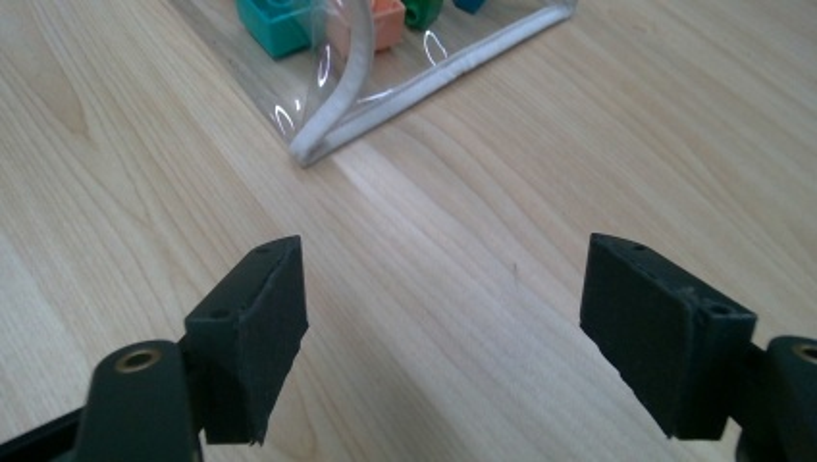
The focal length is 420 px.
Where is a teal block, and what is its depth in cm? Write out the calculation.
Pixel: (280, 22)
Endpoints: (247, 29), (311, 29)
Size in pixels = 311 - 247 = 64 px
Actual size ≈ 3.1 cm
Depth = focal length * actual size / size in pixels = 420 * 3.1 / 64 = 20.3 cm
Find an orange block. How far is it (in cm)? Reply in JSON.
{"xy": [386, 22], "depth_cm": 21.1}
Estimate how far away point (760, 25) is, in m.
0.296
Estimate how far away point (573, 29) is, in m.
0.257
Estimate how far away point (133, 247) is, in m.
0.153
